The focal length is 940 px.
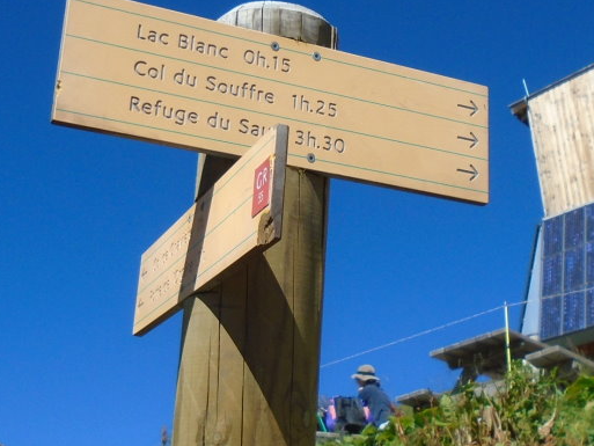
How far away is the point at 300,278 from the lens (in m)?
2.37

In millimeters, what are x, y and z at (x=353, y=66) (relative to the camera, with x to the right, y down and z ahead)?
(157, -431, 2568)

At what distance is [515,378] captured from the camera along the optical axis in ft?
21.5

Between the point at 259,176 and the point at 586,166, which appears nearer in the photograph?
the point at 259,176

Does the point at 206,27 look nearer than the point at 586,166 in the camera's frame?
Yes

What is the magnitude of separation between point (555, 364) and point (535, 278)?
9143 mm

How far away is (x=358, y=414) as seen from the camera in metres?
11.5

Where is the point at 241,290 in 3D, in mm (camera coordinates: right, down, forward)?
(-134, 163, 2299)

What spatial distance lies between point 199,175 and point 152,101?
0.33 meters

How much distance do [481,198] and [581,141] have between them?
56.3 feet

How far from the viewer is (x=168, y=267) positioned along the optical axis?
256 centimetres

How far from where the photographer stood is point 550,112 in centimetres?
1973

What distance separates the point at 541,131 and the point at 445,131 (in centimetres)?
1785

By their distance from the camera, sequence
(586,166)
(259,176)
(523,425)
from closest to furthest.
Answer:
(259,176), (523,425), (586,166)

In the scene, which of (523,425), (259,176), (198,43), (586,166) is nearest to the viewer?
(259,176)

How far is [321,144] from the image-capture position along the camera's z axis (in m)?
2.45

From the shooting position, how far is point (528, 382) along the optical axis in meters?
6.54

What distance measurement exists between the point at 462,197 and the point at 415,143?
7.7 inches

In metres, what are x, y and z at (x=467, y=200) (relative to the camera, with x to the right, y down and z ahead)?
(0.46, -0.06, 2.53)

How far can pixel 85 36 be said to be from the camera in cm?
236

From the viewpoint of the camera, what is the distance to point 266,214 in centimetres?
198

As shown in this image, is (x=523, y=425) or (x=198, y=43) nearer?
(x=198, y=43)

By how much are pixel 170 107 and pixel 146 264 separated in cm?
59
